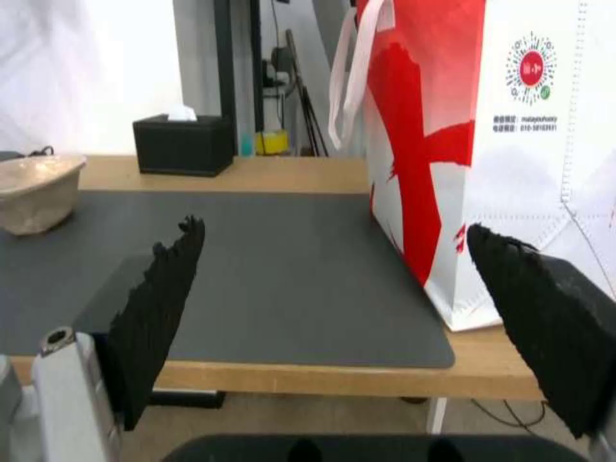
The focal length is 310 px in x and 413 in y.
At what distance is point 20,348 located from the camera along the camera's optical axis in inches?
12.46

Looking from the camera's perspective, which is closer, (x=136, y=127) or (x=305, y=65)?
(x=136, y=127)

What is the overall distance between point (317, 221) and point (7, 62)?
0.98 metres

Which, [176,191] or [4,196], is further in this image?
[176,191]

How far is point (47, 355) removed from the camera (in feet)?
0.21

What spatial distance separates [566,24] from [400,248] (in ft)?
0.72

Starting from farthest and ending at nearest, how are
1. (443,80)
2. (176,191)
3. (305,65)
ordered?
(305,65), (176,191), (443,80)

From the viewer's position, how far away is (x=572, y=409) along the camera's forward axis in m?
0.08

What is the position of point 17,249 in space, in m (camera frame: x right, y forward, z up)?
(-0.447, 0.468, -0.021)

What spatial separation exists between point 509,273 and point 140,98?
3.259 feet

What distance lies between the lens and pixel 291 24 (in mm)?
2842

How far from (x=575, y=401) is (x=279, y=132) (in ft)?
3.59

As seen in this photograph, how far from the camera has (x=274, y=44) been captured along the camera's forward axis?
289.2 centimetres

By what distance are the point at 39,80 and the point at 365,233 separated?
39.00 inches

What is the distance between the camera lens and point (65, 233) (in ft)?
1.67

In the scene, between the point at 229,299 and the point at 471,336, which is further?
the point at 229,299

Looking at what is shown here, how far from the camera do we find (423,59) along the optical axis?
0.973 feet

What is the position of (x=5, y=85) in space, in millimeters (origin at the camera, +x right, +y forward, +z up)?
(-876, 883, 313)

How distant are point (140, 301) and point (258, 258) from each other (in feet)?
1.22

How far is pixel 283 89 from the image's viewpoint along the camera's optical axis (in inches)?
80.11

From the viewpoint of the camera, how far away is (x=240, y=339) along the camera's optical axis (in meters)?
0.33

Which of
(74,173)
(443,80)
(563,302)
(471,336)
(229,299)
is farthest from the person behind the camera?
(74,173)

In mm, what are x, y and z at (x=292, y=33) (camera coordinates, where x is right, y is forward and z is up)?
(-171, 2854, 1369)
